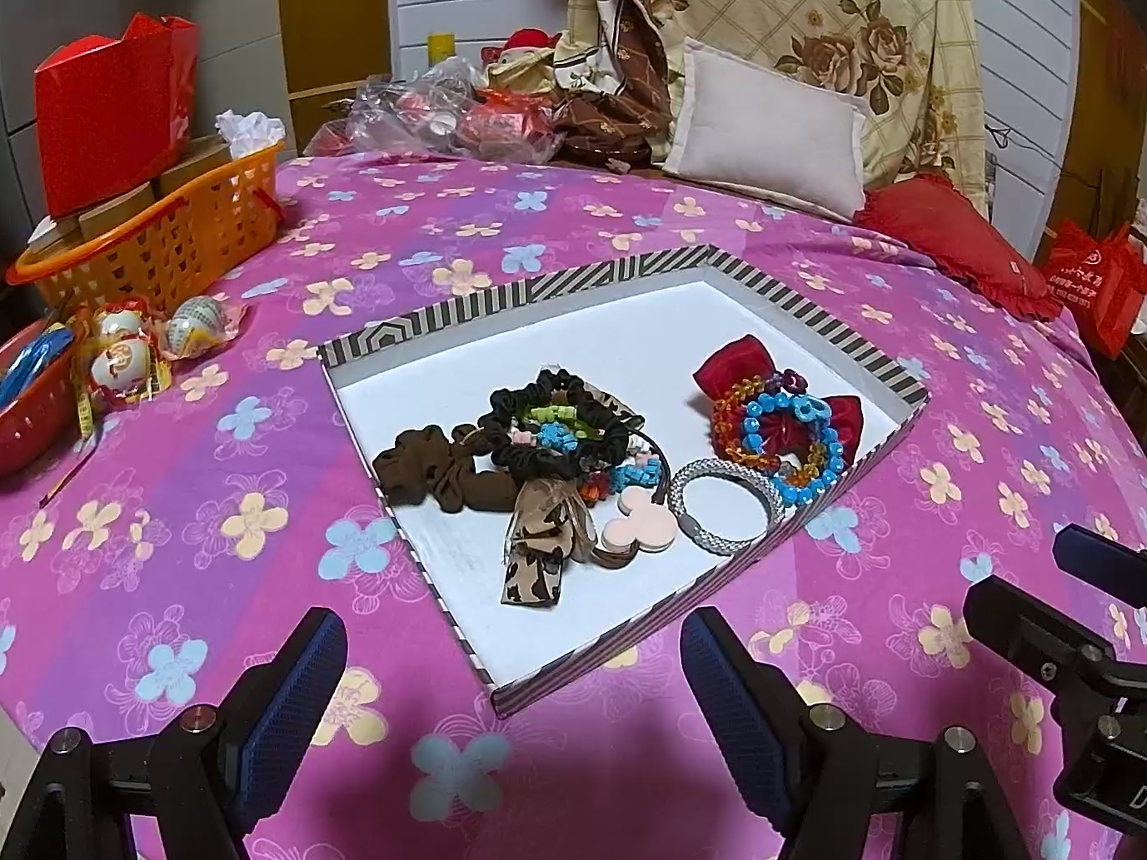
If a laser dot intended for the black scrunchie fell on the red bow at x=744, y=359, would the dot be off to the left or right of where it should be?

Right.

If a card slides sideways across the lens and the red bow is still visible after the black scrunchie is hidden, which side did the card come from, right or left?

Left.

